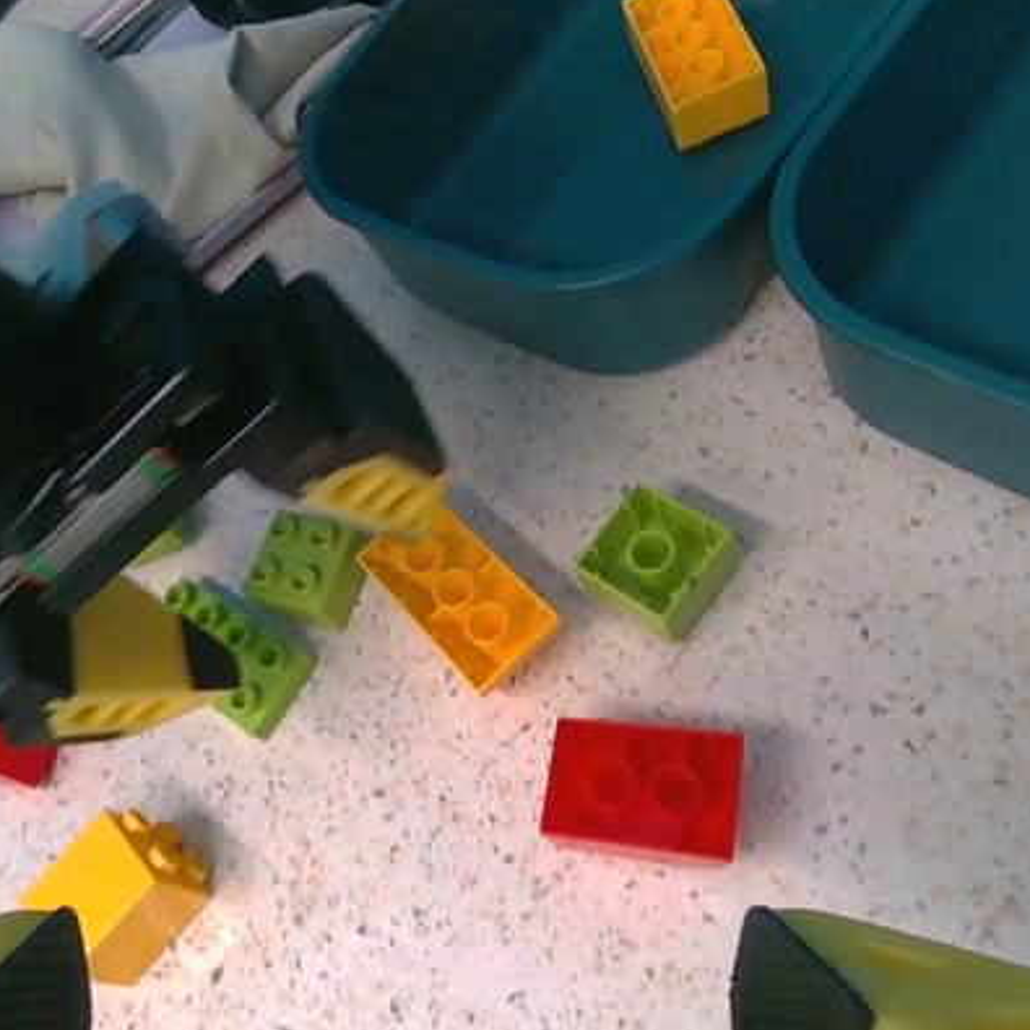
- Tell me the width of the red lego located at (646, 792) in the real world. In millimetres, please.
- Around 32 millimetres across.
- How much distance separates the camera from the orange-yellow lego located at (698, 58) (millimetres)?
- The depth is 344 millimetres.
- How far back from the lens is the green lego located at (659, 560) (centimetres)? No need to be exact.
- 29 centimetres.
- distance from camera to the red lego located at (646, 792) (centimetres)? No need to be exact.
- Depth: 25 centimetres.
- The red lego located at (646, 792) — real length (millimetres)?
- About 46 millimetres.
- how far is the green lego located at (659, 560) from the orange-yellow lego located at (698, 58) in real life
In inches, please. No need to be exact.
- I get 7 inches.
